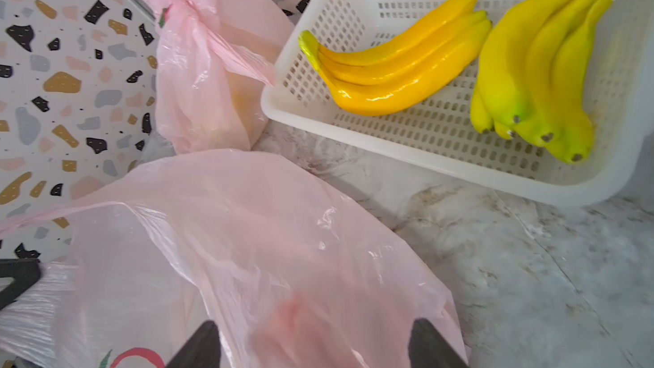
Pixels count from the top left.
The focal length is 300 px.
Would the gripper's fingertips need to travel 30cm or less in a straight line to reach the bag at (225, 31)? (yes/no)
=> No
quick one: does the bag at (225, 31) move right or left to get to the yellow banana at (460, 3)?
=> right
